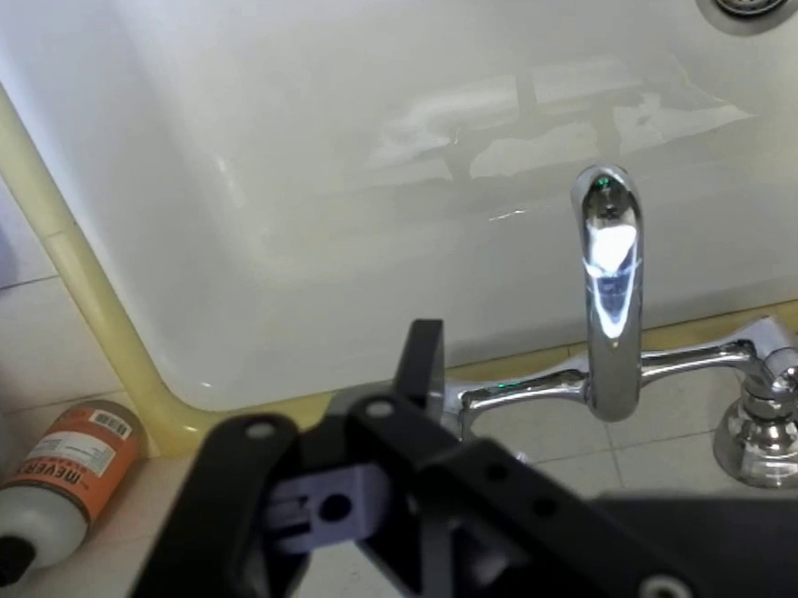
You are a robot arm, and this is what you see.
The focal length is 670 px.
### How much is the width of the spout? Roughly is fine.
Side to side, the width of the spout is about 1 in.

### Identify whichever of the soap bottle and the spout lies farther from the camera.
Of the pair the soap bottle and the spout, the one farther out is the soap bottle.

